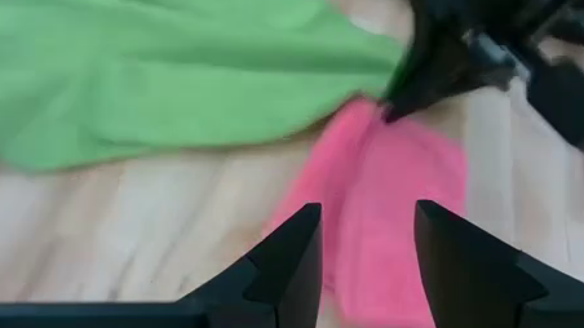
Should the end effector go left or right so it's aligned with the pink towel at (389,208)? right
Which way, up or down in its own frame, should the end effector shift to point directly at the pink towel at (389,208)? down
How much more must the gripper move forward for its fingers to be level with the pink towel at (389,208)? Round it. 15 cm
